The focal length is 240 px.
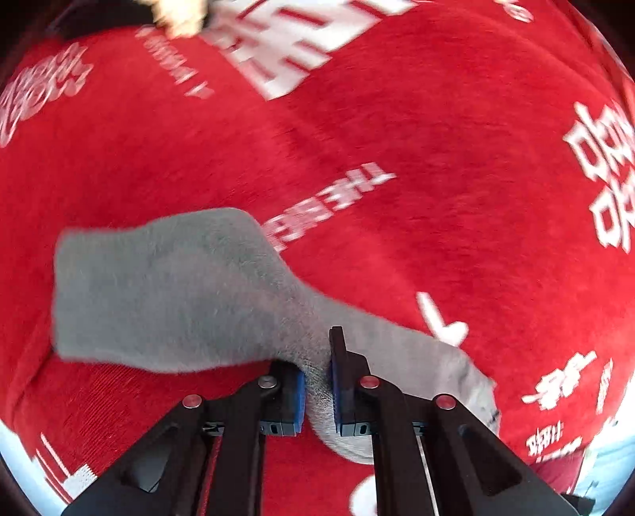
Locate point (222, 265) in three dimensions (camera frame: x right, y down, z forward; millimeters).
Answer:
(-55, -2, 136)

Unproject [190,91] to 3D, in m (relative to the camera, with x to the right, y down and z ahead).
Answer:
(-0.132, -0.185, 0.182)

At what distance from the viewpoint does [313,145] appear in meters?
0.260

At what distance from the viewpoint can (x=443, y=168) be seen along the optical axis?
26.7 centimetres

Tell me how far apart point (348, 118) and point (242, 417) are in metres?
0.334

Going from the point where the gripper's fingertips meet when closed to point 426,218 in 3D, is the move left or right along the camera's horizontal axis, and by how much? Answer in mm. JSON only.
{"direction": "right", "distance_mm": 138}

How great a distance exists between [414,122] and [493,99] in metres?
0.131

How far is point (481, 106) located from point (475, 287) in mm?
254

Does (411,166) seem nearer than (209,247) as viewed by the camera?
No

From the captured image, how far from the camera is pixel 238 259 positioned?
0.141 metres

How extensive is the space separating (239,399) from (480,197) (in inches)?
13.19

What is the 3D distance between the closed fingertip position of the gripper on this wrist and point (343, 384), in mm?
55

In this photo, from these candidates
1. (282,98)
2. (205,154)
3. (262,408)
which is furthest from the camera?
(282,98)

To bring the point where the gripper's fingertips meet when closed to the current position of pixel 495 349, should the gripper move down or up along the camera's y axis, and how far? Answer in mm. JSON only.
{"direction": "down", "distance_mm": 94}

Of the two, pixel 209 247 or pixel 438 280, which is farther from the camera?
pixel 438 280

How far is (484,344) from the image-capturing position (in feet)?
0.996

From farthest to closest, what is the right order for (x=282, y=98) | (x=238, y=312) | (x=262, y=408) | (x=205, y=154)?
(x=282, y=98), (x=205, y=154), (x=238, y=312), (x=262, y=408)

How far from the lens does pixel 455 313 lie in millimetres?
288

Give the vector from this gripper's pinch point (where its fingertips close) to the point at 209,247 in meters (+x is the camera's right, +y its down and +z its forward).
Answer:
(-0.064, -0.047, 0.008)

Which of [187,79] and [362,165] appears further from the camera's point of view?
[362,165]

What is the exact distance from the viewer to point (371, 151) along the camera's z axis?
0.284m

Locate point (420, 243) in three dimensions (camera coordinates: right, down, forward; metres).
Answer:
(0.131, -0.031, 0.290)

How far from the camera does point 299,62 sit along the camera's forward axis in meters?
0.280

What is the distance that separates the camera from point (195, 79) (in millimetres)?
190

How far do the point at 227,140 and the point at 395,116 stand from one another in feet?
0.712

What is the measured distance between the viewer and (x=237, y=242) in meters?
0.143

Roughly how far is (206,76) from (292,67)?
0.152 metres
